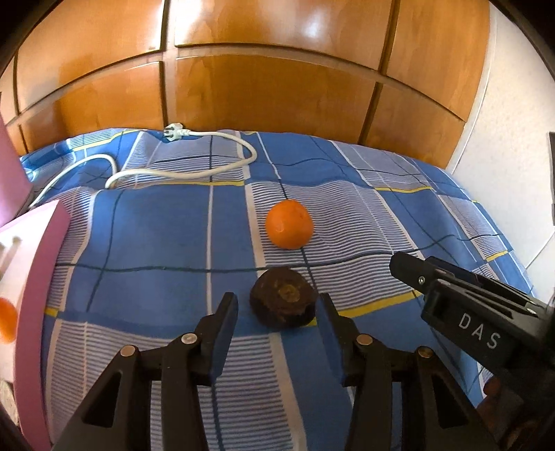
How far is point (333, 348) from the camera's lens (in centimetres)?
7.4

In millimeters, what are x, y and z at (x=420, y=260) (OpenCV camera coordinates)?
(90, 11, 110)

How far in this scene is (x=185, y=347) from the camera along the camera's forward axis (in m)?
0.067

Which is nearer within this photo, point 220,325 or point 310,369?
point 220,325

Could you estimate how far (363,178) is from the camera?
27.0 centimetres

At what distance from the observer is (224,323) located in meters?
0.087

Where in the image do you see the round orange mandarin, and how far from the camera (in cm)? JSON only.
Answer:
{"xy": [289, 224], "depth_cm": 15.7}

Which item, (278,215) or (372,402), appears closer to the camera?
(372,402)

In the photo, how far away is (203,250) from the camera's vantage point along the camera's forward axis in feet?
0.513

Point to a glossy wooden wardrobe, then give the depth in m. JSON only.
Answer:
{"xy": [263, 87], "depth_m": 0.280}

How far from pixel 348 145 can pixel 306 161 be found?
0.467 feet

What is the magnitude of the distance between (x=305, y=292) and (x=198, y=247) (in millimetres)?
87

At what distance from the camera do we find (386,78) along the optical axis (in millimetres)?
281

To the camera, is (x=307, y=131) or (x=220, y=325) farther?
(x=307, y=131)

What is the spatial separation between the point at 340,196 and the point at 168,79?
12.49 inches

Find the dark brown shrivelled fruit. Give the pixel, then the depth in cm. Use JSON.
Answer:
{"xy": [282, 303], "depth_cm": 11.9}

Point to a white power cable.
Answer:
[193,175]

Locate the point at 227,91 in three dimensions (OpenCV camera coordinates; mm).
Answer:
(-78, -240, 274)

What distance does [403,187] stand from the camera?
0.280 meters

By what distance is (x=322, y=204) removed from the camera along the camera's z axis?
21.4cm

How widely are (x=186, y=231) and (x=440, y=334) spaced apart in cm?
23.1
